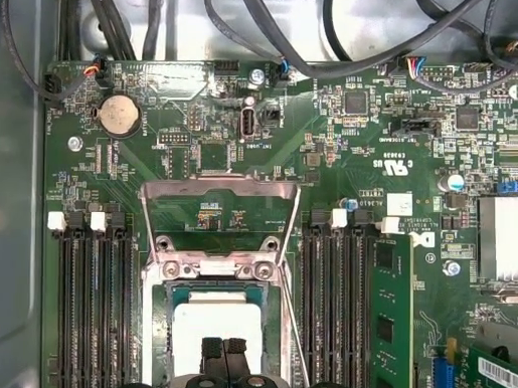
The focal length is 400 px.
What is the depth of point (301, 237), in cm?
20.4
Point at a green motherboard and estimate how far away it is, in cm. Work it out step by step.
Location: (350, 181)
Endpoints: (44, 237), (493, 252)
Size in pixels = sqrt((493 - 44)^2 + (252 - 237)^2) = 449 px
Actual size ≈ 22.6 cm
Depth = focal length * actual size / size in pixels = 400 * 22.6 / 449 = 20.1 cm
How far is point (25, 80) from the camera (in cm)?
19.0
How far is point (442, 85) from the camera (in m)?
0.207
